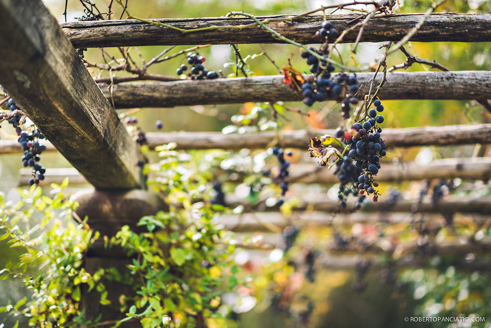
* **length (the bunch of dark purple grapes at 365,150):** 176 mm
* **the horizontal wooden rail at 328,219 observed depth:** 1883 mm
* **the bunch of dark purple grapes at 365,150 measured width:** 95 mm
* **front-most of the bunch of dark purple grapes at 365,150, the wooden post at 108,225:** the bunch of dark purple grapes
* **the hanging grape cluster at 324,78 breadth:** 95 mm
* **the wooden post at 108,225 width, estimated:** 238 mm
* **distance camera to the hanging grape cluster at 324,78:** 685 mm
